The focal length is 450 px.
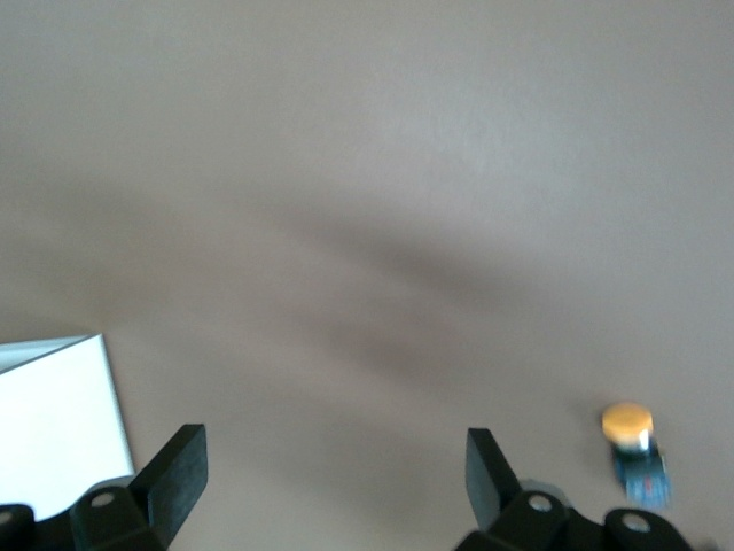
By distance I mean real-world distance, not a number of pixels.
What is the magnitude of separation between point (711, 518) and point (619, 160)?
0.33m

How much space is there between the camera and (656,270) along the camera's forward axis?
0.36 meters

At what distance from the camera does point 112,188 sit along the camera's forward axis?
17.28 inches

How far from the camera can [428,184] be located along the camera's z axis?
15.12 inches

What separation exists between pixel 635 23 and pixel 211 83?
1.157ft

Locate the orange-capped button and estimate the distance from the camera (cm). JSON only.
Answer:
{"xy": [627, 425], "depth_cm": 37.6}

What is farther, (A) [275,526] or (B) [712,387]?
(A) [275,526]

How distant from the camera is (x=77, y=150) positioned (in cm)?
43.8

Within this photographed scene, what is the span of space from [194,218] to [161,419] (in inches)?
8.91

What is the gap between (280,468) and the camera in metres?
0.47

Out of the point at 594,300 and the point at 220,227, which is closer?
the point at 594,300

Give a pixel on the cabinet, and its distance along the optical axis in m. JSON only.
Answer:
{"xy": [56, 425], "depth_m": 0.415}

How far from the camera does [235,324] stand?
44.3 cm

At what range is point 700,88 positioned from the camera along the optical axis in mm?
334

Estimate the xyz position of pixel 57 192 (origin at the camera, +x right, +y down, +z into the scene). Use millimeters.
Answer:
(-320, -87, 451)

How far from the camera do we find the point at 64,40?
1.369 ft

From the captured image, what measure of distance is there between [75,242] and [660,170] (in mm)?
551

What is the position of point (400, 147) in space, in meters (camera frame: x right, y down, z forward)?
(0.027, -0.112, 0.382)

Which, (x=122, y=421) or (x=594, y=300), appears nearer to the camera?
(x=594, y=300)
